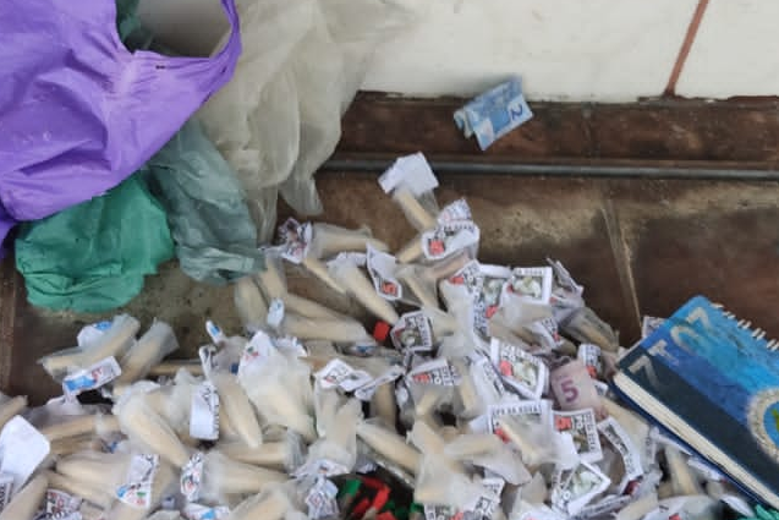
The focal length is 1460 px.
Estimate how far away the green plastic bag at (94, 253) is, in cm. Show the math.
Edge pixels: (23, 287), (168, 221)
Actual size: about 9.3 cm
Apparent size = sqrt((168 - 23)^2 + (287 - 221)^2) = 159 px
Distance = focal length * actual size / apparent size = 1460 * 9.3 / 159 = 85.4 cm
